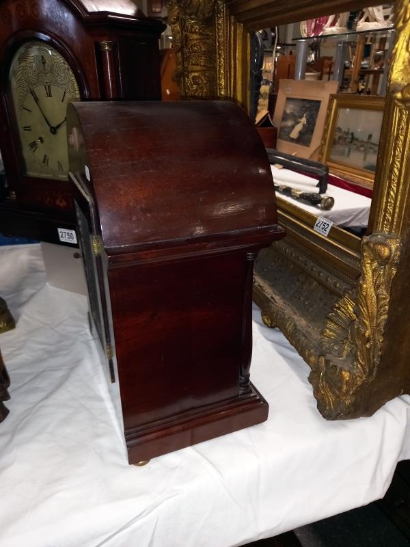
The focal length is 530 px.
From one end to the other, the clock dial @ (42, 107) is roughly 216 millimeters.
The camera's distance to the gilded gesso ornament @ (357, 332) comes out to 653 millimeters.
